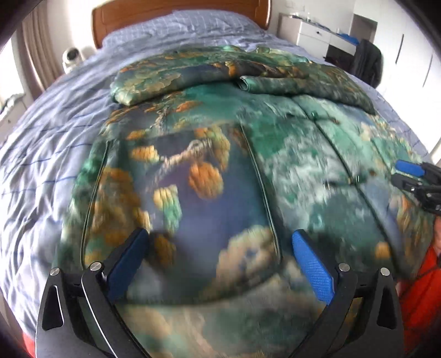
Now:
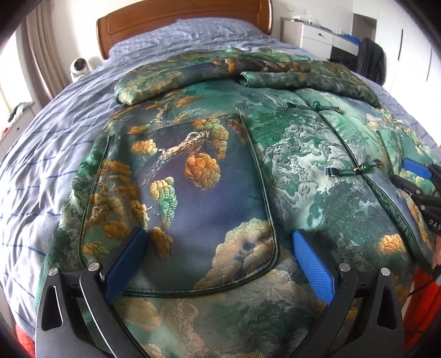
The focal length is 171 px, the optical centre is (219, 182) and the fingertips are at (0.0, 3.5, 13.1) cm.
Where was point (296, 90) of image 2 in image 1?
[294, 96]
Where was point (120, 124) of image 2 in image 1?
[118, 128]
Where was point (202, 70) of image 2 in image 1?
[202, 73]
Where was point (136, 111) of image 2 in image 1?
[135, 113]
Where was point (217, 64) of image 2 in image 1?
[217, 66]
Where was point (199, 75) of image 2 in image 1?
[199, 77]
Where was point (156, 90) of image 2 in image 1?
[154, 91]
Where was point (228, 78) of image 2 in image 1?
[228, 82]
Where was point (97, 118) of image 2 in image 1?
[93, 117]
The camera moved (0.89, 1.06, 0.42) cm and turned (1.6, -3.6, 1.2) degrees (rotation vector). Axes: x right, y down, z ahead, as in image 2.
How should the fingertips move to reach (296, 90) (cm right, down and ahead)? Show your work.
In image 1: (294, 96)
Lens distortion: too large to triangulate
Depth by eye: about 19.3 cm
Right of the camera: about 10.7 cm
Down from the camera: about -12.7 cm
From the fingertips = (right, down, depth) - fingertips = (10.7, -12.7, 19.3) - (0.0, 3.5, 13.1) = (10.7, -16.2, 6.2) cm
If I closed now, would that point be between the fingertips? no
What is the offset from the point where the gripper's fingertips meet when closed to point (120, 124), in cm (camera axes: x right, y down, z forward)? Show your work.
In image 1: (118, 128)
Lens distortion: large, but it mostly cancels out here
Corrected for the turn = (118, 128) rotated by (-1.6, 3.6, -1.2) degrees = (132, 137)
Shift in y = 137 - 124 = 13 px
Pixels from centre = 137 - 182 = -45 px
Depth = (focal length * move down - pixels from centre * move ahead) / shift = (171 * 1.06 - (-45) * 0.42) / 13 = (181.26 - (-18.9)) / 13 = 200.16 / 13 = 15.4 cm
Right of the camera: about -10.6 cm
Down from the camera: about -6.2 cm
From the fingertips = (right, down, depth) - fingertips = (-10.6, -6.2, 15.4) - (0.0, 3.5, 13.1) = (-10.6, -9.7, 2.3) cm
If I closed now, would that point be between the fingertips? no
